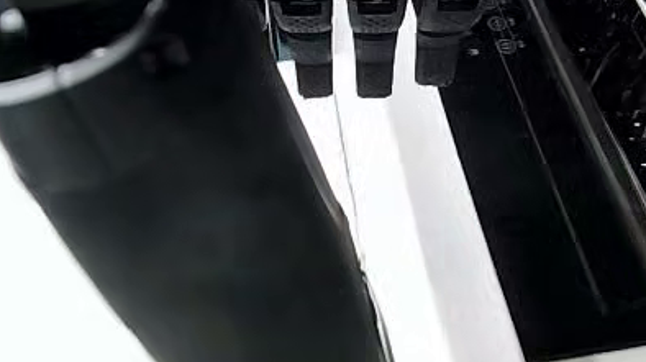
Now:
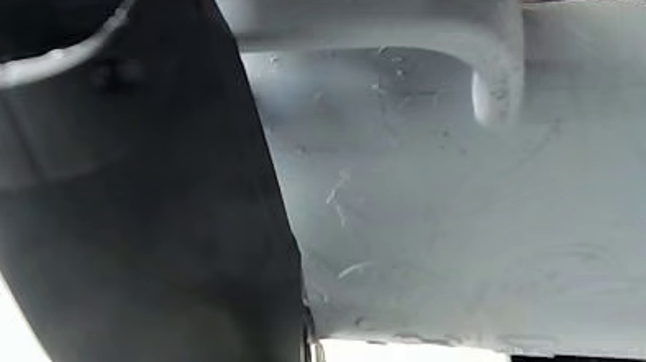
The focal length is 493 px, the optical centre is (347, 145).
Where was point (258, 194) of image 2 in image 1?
on the gripper
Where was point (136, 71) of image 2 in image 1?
on the gripper
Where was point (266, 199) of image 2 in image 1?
on the gripper
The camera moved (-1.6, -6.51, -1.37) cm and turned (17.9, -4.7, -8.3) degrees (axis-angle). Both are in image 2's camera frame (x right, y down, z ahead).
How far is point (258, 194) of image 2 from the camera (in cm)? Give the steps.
In image 1: it moves with the camera, so can't triangulate
Estimated depth ~ 6.1 cm
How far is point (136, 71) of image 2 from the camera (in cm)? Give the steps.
In image 1: it moves with the camera, so can't triangulate
Estimated depth ~ 4.8 cm
